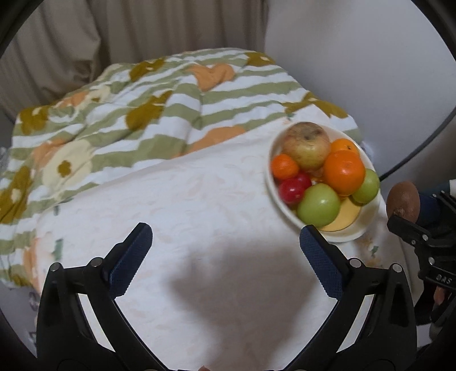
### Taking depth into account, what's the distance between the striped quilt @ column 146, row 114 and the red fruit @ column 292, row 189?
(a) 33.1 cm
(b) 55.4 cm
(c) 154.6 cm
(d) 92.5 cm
b

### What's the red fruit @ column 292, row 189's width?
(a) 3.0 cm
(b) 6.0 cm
a

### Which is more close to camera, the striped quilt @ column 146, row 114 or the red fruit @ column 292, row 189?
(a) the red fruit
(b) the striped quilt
a

